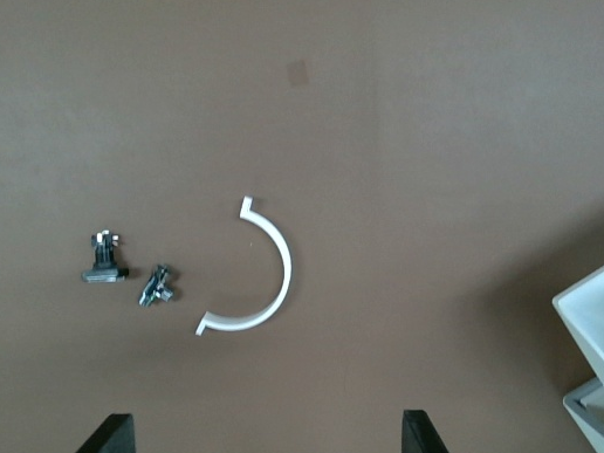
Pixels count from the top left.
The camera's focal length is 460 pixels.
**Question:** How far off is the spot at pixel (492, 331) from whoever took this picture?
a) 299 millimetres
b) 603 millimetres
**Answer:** b) 603 millimetres

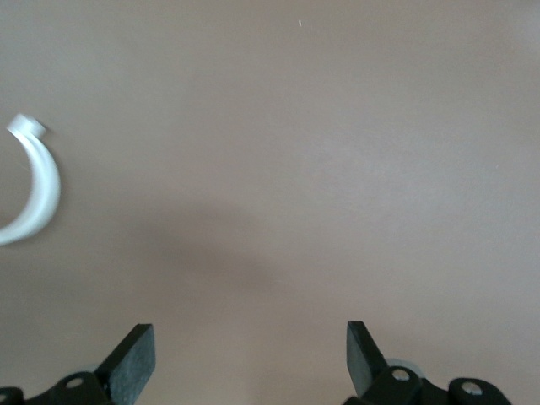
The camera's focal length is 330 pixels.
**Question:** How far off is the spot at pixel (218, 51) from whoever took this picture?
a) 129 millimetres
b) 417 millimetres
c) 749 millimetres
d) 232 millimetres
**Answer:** b) 417 millimetres

